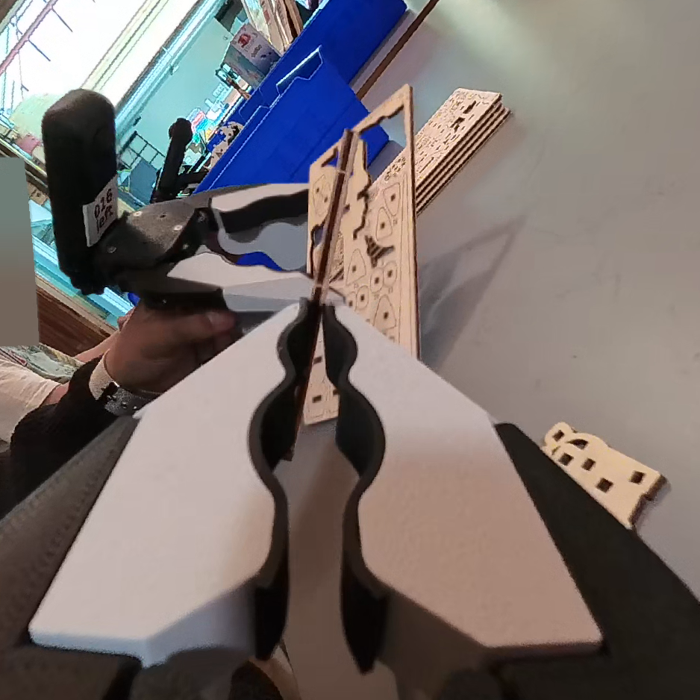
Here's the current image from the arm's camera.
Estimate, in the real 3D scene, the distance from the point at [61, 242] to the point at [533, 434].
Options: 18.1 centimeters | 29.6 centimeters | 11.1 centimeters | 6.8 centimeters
29.6 centimeters
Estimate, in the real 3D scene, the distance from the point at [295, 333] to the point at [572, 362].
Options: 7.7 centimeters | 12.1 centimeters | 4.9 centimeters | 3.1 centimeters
12.1 centimeters
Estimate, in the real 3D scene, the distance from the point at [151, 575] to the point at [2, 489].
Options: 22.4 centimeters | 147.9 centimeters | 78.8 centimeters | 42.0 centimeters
42.0 centimeters
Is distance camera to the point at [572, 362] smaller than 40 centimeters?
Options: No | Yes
Yes
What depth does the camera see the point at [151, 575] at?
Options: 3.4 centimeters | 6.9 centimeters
6.9 centimeters
